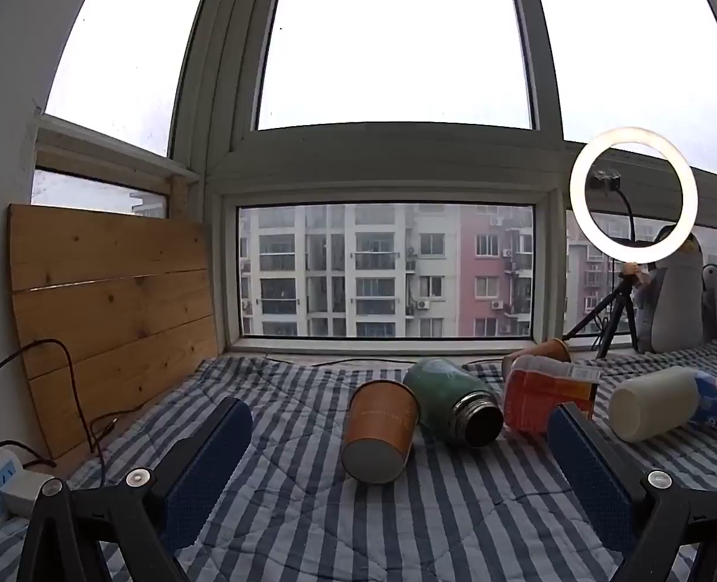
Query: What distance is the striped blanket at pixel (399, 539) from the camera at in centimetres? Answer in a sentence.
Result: In this image, the depth of the striped blanket at pixel (399, 539) is roughly 20.5 cm.
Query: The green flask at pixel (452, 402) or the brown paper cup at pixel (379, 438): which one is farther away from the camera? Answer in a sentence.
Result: Of the green flask at pixel (452, 402) and the brown paper cup at pixel (379, 438), the camera is farther from the green flask.
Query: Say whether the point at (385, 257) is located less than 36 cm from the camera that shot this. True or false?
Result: false
